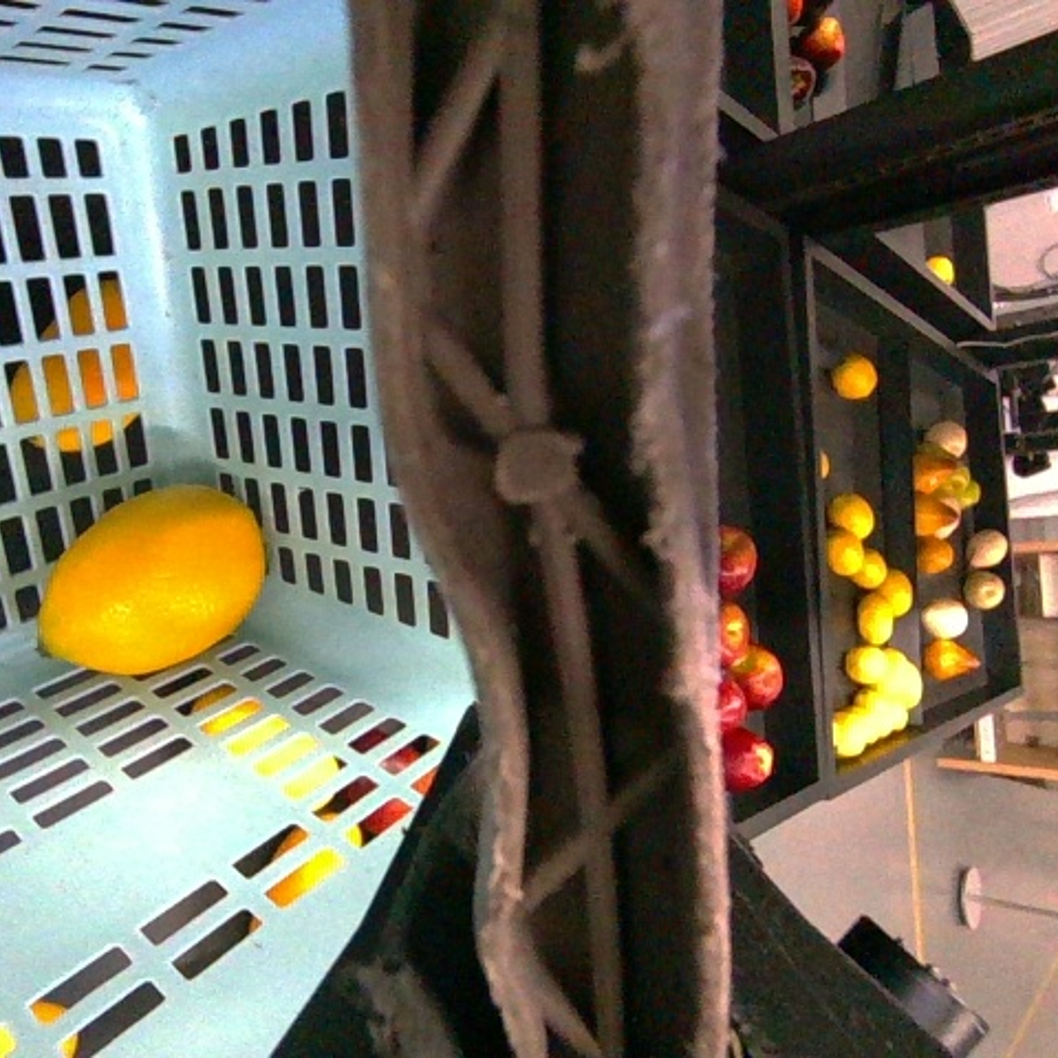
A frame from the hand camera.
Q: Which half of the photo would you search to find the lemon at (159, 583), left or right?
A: Left
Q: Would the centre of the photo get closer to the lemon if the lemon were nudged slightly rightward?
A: Yes
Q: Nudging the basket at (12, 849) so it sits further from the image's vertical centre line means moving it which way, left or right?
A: Left
